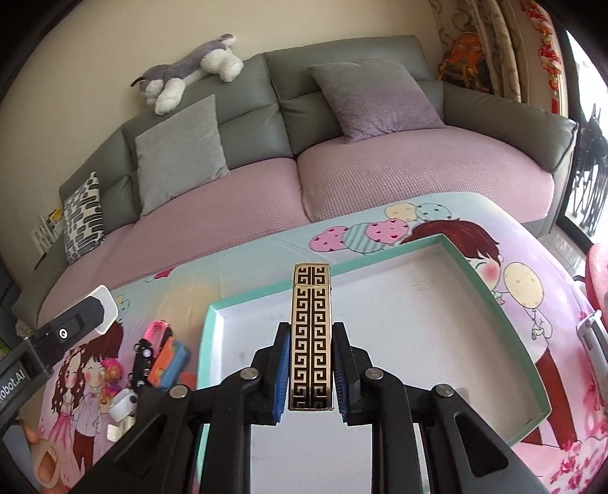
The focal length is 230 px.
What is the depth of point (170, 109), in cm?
68.7
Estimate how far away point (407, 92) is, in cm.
61.0
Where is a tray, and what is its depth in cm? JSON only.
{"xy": [443, 317], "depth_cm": 20.1}
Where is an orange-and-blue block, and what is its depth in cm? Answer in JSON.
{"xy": [169, 359], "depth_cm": 23.4}
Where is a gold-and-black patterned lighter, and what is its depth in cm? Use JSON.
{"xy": [311, 334], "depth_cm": 10.9}
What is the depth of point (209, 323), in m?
0.244
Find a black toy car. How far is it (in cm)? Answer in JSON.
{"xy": [143, 361], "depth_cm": 22.4}
